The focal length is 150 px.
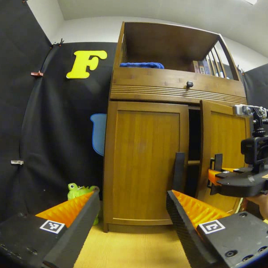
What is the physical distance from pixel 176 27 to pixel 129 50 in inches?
16.15

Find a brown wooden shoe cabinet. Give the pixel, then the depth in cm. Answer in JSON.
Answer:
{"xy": [176, 84], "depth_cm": 48.0}

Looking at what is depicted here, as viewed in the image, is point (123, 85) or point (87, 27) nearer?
point (123, 85)

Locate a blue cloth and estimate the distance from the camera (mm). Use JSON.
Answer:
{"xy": [140, 65], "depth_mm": 547}

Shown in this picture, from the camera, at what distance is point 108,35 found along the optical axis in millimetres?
1126

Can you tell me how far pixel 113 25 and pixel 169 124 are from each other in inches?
63.24

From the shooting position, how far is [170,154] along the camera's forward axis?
0.456 meters

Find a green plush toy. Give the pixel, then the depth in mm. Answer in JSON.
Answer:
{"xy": [78, 191], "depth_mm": 518}

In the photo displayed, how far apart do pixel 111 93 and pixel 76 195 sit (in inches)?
18.86

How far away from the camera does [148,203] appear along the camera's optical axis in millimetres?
449

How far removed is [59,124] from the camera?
87.3 centimetres

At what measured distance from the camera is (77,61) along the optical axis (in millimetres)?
974

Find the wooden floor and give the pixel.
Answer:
(125, 256)

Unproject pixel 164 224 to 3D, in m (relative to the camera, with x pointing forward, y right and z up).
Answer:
(0.443, 0.120, -0.404)

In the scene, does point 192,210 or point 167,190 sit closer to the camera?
point 192,210

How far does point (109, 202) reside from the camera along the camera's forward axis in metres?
0.447

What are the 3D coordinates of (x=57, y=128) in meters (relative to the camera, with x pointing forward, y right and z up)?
(0.866, -0.516, 0.037)

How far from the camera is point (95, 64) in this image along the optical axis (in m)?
0.987

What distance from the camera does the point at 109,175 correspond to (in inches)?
17.54

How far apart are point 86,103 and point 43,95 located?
362 millimetres

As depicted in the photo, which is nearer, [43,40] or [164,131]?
[164,131]
